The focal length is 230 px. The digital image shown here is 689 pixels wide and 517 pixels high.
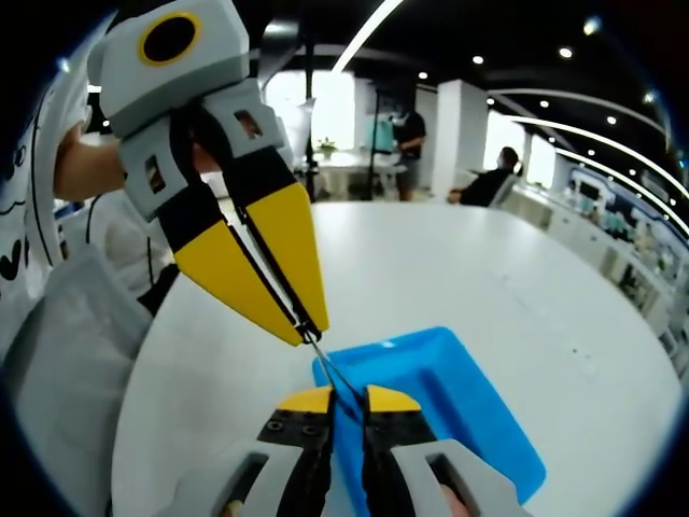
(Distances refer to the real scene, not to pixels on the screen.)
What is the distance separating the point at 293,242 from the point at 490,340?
0.906 ft

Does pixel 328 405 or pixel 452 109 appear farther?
pixel 452 109

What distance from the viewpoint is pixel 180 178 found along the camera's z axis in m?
0.062

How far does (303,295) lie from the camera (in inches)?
2.70

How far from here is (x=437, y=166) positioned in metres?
3.305

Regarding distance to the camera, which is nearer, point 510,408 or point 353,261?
point 510,408

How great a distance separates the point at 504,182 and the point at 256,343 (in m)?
1.724

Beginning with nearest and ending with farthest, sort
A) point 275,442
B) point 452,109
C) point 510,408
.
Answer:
point 275,442 < point 510,408 < point 452,109

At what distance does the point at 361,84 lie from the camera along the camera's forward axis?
107.14 inches

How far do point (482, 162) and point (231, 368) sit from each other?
4.212 metres

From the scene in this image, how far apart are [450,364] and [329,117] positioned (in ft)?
12.502

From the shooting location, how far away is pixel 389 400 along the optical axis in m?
0.086

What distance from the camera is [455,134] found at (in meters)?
2.678

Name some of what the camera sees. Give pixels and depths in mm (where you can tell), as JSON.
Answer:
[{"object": "blue container", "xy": [463, 409], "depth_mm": 152}, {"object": "thin tweezers", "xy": [332, 367]}]

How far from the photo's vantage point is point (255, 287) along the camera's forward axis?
0.211 ft

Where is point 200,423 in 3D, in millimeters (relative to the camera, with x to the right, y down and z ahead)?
(-132, 134, 140)

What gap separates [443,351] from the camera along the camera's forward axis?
18.5 centimetres

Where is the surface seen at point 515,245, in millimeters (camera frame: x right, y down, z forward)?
(470, -84, 509)
